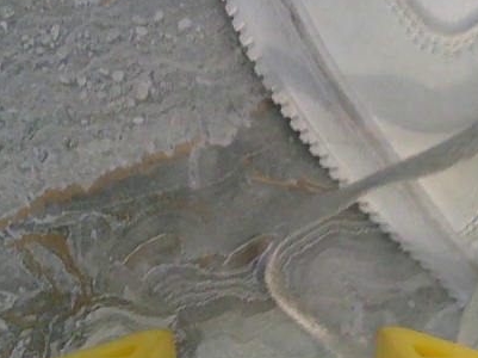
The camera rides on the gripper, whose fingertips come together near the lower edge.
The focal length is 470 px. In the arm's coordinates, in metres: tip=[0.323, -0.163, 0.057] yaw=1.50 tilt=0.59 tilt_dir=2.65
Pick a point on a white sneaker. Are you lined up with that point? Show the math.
White sneaker: at (409, 22)
Where the gripper would land: (234, 311)
Error right in the image ≈ 0.030 m
Error up in the image ≈ 0.069 m
Image right, in the arm's axes = (cos(yaw), sin(yaw)) = (cos(1.50), sin(1.50)) = (0.071, 0.997)
Image up, in the arm's axes = (-sin(yaw), cos(yaw)) = (-0.997, 0.071)
Move = error right × image right + error up × image up = 0.030 × (0.071, 0.997) + 0.069 × (-0.997, 0.071) = (-0.067, 0.035) m
New position = tip + move = (0.323, -0.163) + (-0.067, 0.035) = (0.256, -0.128) m
Distance to move = √((-0.067)² + 0.035²) = 0.076 m
Lined up (within 0.02 m)? 0.076 ≥ 0.02, so no
